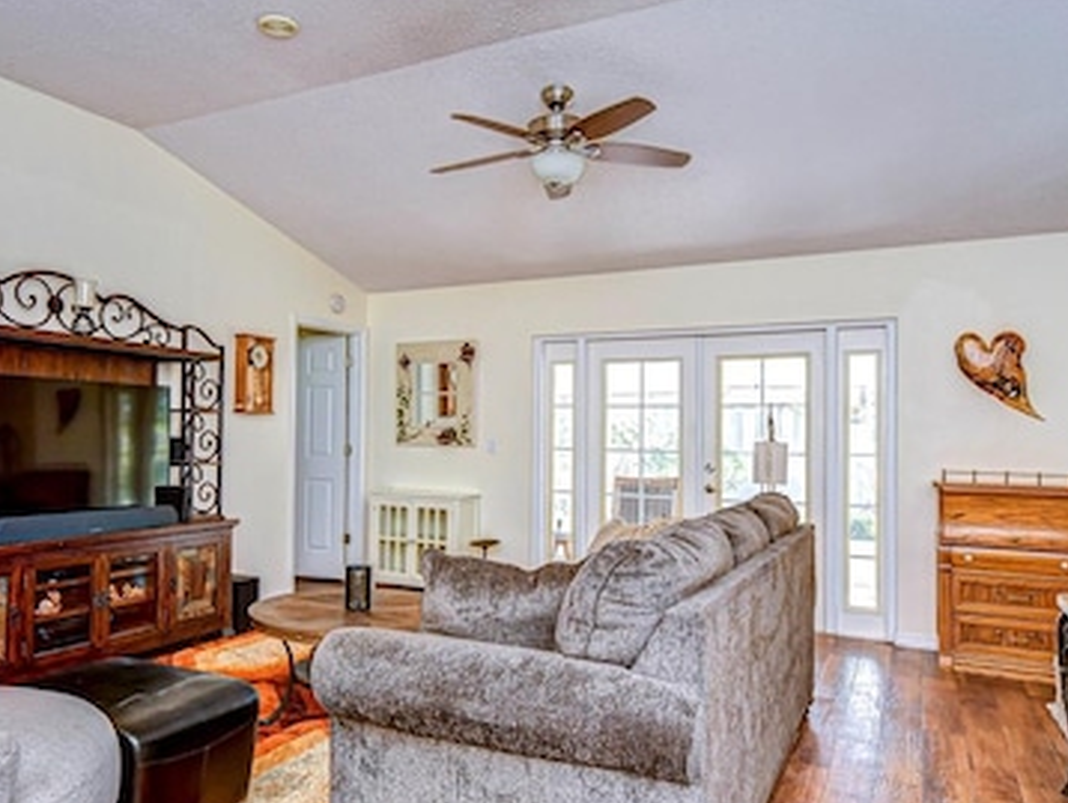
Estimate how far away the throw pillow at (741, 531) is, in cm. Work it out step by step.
Endpoints: (722, 508), (751, 558)
Actual size ~ 18.1 cm
Size in the image = sqrt((751 - 722)**2 + (558 - 508)**2) = 58 px
Focal length ~ 880 px
Depth = focal length * actual size / size in the image = 880 * 18.1 / 58 = 274.6 cm
